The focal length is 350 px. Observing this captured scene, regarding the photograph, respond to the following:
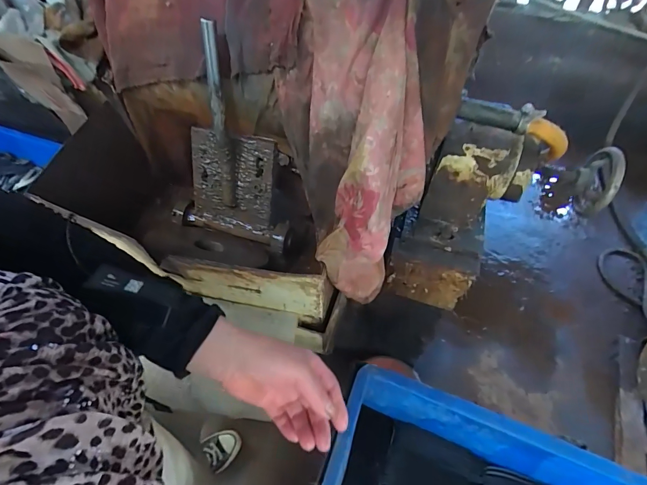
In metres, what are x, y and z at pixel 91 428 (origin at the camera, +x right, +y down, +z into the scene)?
(-0.121, 0.097, 0.183)

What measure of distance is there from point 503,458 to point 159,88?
733 millimetres

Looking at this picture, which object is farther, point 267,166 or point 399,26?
point 267,166

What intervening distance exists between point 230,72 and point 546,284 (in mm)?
1417

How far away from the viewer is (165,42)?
516 millimetres

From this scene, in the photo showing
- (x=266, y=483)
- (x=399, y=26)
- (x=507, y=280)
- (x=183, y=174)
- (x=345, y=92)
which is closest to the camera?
(x=399, y=26)

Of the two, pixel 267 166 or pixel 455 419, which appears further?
pixel 267 166

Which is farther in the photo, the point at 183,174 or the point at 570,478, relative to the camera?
the point at 183,174

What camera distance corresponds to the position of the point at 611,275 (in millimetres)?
1436

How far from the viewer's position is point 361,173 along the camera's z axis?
1.518 ft

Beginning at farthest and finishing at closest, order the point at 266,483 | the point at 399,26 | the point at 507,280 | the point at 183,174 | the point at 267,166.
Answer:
the point at 507,280, the point at 266,483, the point at 183,174, the point at 267,166, the point at 399,26

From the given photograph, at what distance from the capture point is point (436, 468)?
0.496m

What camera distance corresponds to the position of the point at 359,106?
1.583 feet

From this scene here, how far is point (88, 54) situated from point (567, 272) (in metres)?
1.671

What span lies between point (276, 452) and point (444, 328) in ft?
2.350

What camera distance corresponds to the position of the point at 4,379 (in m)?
0.165

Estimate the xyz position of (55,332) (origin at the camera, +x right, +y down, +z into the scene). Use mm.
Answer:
(-151, 51, 198)

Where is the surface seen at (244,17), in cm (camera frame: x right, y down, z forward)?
(-11.4, -32.5, 50.9)

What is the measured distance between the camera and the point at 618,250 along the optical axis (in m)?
1.533

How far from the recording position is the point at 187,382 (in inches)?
20.86

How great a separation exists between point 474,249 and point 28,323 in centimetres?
63.9

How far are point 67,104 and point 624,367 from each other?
1.687 m

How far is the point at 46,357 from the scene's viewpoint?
183mm
